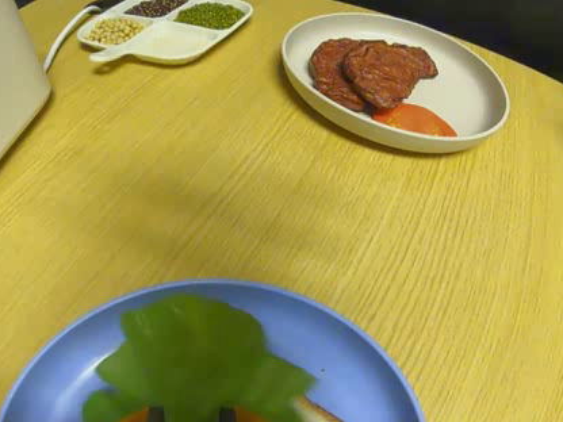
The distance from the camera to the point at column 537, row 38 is 44.8 centimetres.
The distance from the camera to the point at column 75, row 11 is 46.6 centimetres.
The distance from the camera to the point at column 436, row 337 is 23.1 centimetres.
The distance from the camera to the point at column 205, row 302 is 19.9 centimetres.
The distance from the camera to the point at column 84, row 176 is 28.6 centimetres.
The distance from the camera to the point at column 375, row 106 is 33.1 centimetres.
